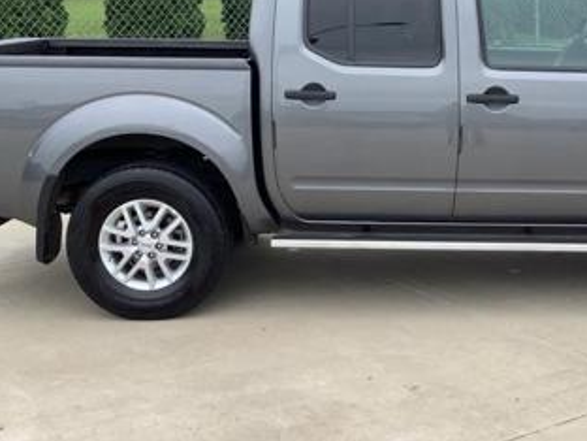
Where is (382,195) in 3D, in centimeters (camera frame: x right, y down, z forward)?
(45, -13, 521)

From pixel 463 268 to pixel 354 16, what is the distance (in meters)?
1.73

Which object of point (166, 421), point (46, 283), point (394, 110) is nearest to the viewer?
point (166, 421)

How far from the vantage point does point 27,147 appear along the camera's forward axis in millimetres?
5257

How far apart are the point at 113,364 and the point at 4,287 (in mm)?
1524

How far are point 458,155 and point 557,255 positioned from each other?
1574 mm

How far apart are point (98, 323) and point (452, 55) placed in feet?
7.27

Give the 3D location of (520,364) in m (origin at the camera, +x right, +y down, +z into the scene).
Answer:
(1.00, 0.64, 4.58)

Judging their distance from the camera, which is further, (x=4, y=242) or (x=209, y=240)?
(x=4, y=242)

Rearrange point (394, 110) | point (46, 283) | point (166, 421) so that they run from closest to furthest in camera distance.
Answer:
point (166, 421), point (394, 110), point (46, 283)

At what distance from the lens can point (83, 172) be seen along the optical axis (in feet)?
17.9

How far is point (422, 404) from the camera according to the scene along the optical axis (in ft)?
13.8

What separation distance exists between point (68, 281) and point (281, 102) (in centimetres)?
184

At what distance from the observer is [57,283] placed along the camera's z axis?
612 centimetres

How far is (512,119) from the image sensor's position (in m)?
4.98

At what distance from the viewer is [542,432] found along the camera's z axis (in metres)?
3.90

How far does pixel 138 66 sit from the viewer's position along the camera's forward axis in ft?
17.0

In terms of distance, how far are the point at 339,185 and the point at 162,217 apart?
2.94 ft

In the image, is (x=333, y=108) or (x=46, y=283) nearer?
(x=333, y=108)

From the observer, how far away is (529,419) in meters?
4.02

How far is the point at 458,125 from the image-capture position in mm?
5022

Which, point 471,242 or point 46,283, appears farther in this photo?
point 46,283

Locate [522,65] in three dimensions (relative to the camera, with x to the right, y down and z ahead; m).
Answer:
(1.13, -0.77, 5.06)
